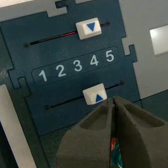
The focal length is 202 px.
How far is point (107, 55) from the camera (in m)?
0.18
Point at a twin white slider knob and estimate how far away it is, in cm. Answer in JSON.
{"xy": [91, 28], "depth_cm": 15.7}
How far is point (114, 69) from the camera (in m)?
0.18
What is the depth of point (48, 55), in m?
0.17
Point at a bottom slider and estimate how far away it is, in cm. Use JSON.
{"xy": [95, 94], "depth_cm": 17.3}
